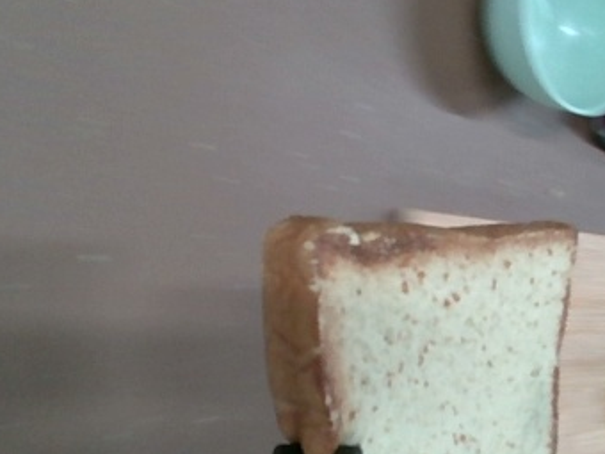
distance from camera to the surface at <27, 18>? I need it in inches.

11.4

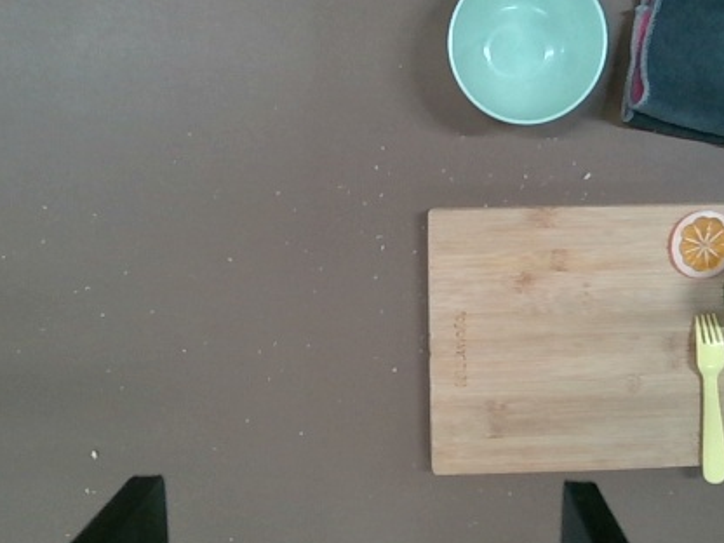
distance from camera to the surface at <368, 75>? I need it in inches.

21.7

